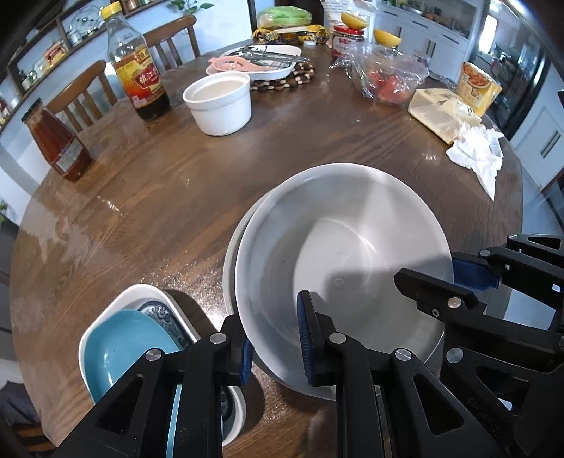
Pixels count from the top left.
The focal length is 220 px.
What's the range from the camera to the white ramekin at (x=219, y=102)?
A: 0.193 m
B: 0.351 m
A
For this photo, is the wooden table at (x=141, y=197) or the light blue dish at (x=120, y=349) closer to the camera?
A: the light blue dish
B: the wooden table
A
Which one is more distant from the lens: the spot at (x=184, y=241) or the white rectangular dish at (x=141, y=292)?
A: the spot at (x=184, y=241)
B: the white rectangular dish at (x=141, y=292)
A
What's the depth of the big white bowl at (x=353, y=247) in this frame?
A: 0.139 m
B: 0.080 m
A
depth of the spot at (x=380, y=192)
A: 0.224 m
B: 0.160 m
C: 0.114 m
C
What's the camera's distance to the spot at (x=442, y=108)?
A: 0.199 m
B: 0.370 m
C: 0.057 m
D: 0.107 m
A
